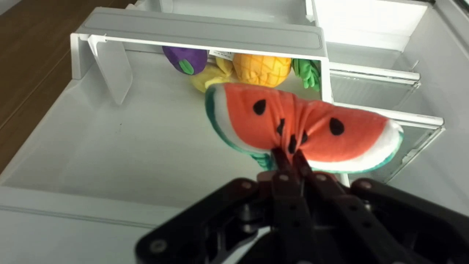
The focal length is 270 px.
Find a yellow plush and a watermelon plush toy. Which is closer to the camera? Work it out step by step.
Yellow plush: pixel (261, 70), depth ≈ 41.2 cm
Watermelon plush toy: pixel (347, 138), depth ≈ 15.5 cm
Compare the depths: 15.5 < 41.2
Closer: watermelon plush toy
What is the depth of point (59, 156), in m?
0.424
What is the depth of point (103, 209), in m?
0.237
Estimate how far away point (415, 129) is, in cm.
93.4
